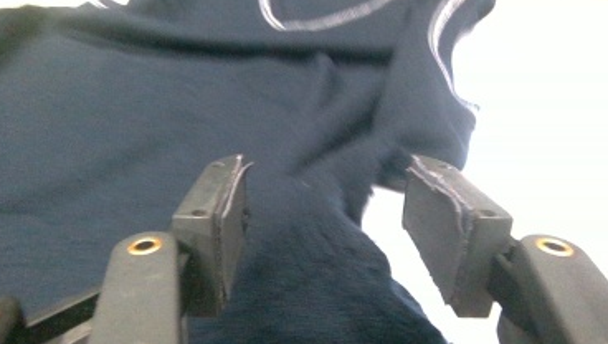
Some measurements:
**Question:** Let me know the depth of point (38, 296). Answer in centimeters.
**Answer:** 15.5 cm

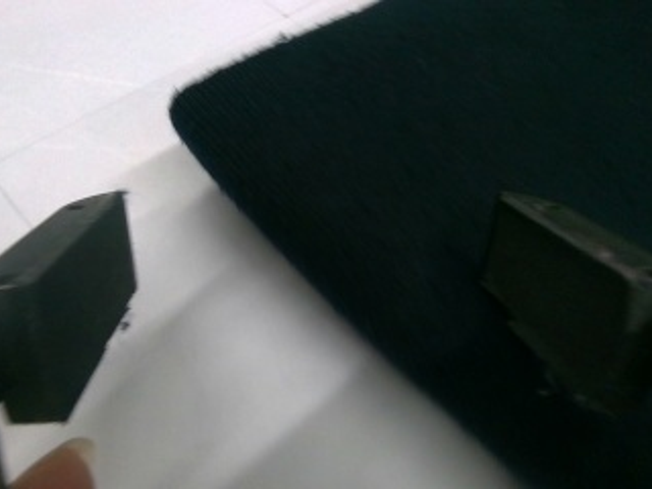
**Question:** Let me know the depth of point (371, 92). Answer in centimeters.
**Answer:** 12.8 cm

